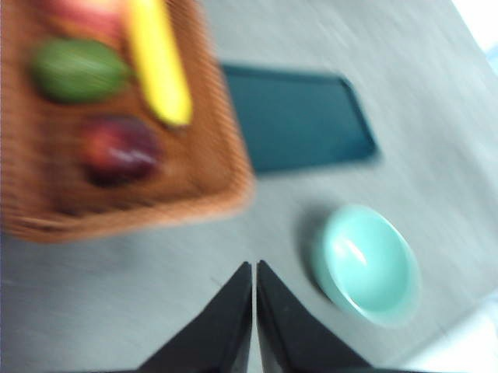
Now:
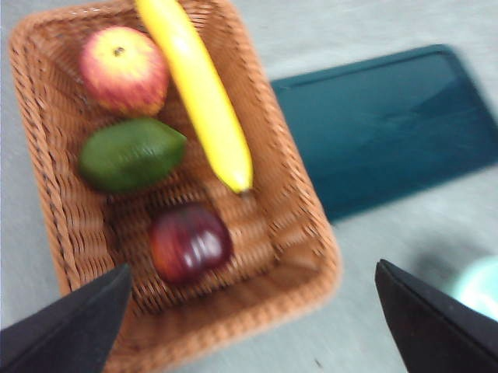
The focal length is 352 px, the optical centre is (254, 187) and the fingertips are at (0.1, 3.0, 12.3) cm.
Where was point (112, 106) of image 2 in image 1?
[67, 23]
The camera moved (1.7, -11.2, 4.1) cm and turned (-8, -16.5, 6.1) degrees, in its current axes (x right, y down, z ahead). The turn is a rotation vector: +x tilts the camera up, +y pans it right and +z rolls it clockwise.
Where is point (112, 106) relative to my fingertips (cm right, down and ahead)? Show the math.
Match in image 1: (67, 23)
Lens distortion: small
With the camera's turn undone = (67, 23) rotated by (8, 16.5, -6.1) degrees = (157, -3)
Shift in y = -3 - 106 = -109 px
Pixels from centre = -3 - 187 = -190 px
Depth = (focal length * move down - pixels from centre * move ahead) / shift = (352 * (-11.2) - (-190) * 4.1) / (-109) = (-3942.4 - (-779)) / (-109) = -3163.4 / (-109) = 29.0 cm
Right of the camera = (x - centre x) * depth / focal length = (112 - 254) * 29.0 / 352 = -11.7 cm
Down from the camera = (y - centre y) * depth / focal length = (106 - 187) * 29.0 / 352 = -6.7 cm
Offset = (right, down, depth) - fingertips = (-11.7, -6.7, 29.0) - (0.1, 3.0, 12.3) = (-11.8, -9.7, 16.7) cm
Between the fingers? no
